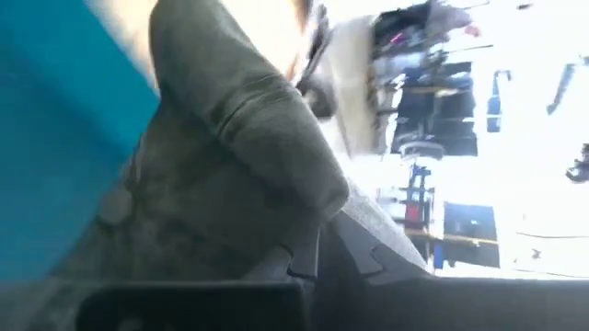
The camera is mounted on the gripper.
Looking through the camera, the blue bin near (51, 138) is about 0.170m away.
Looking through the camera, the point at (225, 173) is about 0.112m away.
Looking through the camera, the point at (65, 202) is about 0.179m away.
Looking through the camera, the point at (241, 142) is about 0.102m away.
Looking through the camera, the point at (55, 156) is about 0.173m away.
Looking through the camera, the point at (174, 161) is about 0.114m away.
